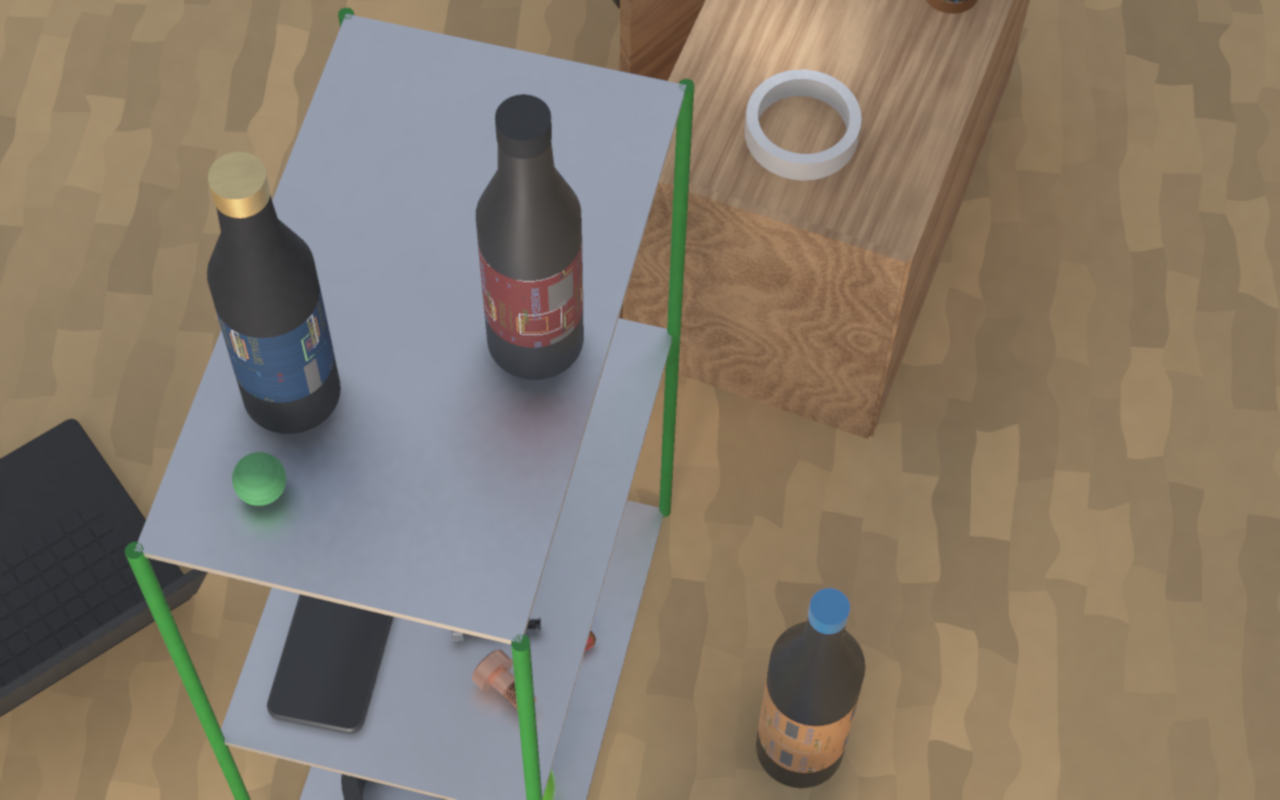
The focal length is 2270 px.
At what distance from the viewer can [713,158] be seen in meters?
1.874

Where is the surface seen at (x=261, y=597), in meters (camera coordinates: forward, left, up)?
(2.012, 0.336, -0.175)

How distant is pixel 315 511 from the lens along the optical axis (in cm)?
134.0

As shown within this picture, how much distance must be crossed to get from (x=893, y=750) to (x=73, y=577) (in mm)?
736

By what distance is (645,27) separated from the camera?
2141 millimetres

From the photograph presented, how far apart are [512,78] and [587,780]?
0.691 m

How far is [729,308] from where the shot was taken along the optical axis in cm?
199.0

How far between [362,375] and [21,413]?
2.690ft

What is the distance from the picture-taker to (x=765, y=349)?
6.650 ft

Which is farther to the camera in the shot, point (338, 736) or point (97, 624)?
point (97, 624)

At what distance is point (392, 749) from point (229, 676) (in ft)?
1.358

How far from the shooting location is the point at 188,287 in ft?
7.104

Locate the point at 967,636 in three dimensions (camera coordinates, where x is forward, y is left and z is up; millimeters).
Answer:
(2003, -289, -209)

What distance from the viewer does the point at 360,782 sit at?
6.226ft

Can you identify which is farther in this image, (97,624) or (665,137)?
(97,624)

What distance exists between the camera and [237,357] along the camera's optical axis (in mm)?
1297

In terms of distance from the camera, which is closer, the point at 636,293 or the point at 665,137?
the point at 665,137

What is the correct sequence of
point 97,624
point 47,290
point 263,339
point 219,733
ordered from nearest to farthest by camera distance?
point 263,339 → point 219,733 → point 97,624 → point 47,290

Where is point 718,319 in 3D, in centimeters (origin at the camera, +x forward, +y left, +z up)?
(201.3, -7.0, 7.2)

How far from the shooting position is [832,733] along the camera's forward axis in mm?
1826

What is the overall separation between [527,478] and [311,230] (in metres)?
0.224

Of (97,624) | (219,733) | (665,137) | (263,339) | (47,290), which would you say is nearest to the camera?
(263,339)

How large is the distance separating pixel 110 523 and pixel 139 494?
4.2 cm
